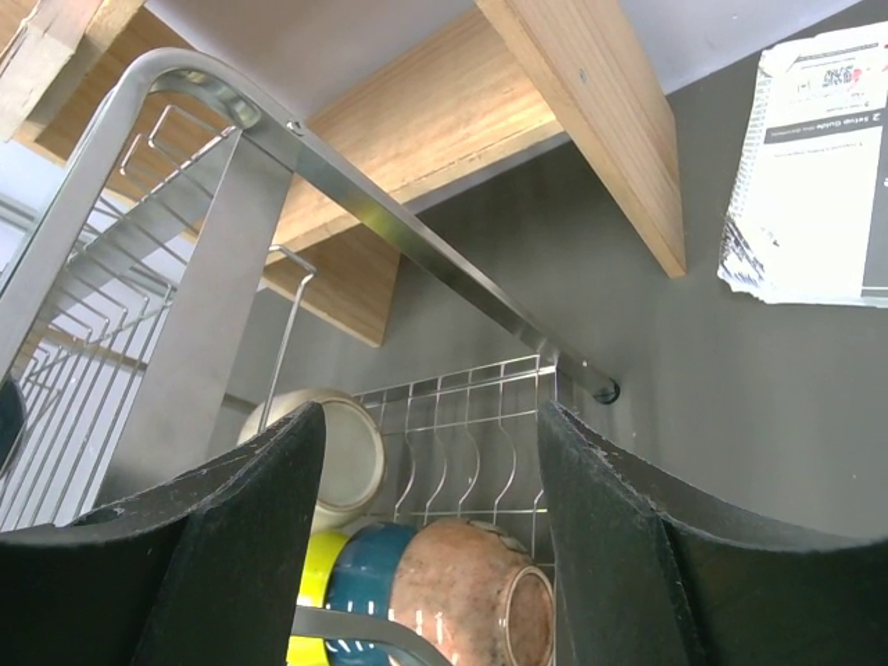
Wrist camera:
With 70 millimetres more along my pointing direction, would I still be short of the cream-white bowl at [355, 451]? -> Yes.
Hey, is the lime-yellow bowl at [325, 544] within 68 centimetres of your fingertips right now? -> Yes.
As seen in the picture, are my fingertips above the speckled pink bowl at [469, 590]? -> Yes.
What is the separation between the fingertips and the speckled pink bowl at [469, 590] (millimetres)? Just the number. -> 213
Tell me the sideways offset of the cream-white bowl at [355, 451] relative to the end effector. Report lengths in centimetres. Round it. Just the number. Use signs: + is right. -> -8
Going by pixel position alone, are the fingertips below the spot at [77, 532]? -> No.
